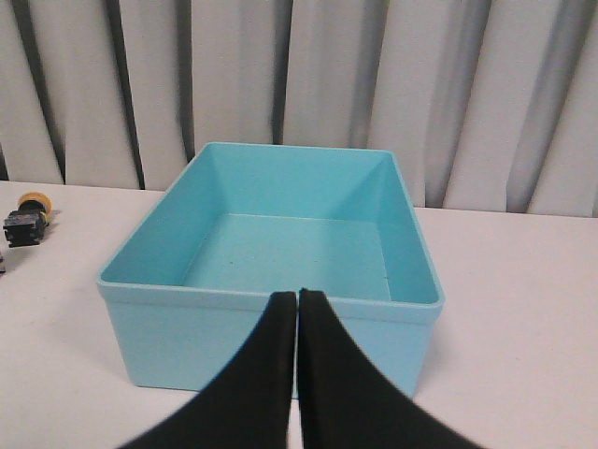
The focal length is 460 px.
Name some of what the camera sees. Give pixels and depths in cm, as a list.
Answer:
- turquoise box [206,337]: 33.3 cm

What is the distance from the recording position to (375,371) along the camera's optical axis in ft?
0.255

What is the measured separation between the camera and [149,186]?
0.704 metres

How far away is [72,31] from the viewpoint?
23.02 inches

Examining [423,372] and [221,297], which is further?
[423,372]

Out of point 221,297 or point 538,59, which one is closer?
point 221,297

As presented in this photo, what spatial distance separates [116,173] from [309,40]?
1.154ft

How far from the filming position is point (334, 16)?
0.559 meters

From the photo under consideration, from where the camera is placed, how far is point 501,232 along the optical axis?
0.619 m

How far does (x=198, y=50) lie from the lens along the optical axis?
0.583 metres

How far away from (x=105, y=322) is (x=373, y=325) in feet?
0.876

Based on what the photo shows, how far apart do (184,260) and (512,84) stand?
442mm

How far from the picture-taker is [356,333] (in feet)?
1.044

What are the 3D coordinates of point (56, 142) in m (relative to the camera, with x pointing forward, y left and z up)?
(0.700, 0.361, 0.107)

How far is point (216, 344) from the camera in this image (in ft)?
1.103

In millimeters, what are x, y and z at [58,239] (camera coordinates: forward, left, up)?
(569, 291, -32)

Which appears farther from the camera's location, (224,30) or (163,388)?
(224,30)

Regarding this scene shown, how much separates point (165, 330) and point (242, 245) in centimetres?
23.5
